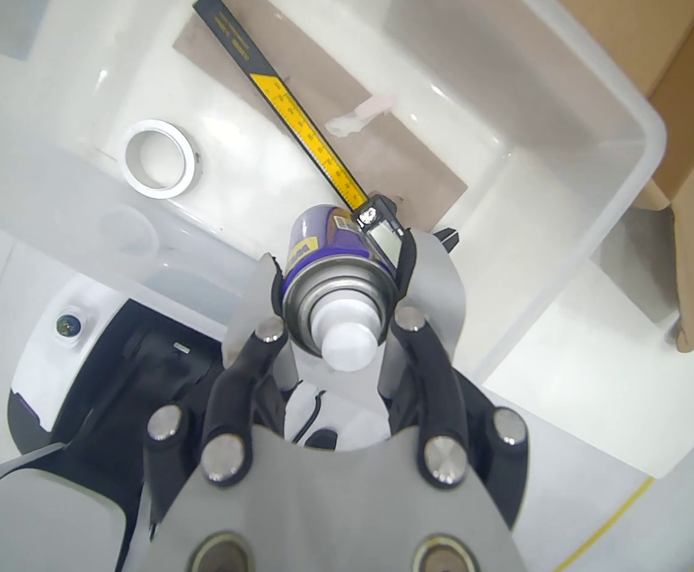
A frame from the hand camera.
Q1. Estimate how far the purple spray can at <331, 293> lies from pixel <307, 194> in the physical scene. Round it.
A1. 13cm.

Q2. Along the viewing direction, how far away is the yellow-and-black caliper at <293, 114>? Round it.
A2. 18cm.

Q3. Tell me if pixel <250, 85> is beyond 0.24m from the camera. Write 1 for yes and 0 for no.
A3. 0

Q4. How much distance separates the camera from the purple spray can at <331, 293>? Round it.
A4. 9cm.

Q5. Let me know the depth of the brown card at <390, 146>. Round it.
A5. 20cm.

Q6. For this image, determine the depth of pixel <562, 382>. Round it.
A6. 31cm.

